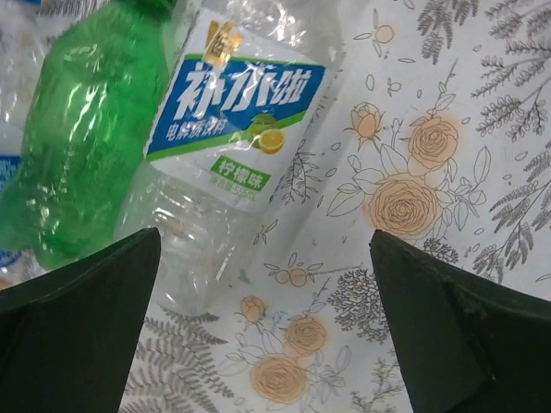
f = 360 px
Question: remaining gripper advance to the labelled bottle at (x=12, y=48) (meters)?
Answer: 0.126 m

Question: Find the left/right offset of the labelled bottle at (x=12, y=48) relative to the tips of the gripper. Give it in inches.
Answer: 6.1 in to the left

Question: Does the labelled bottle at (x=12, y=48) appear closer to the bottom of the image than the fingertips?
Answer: no

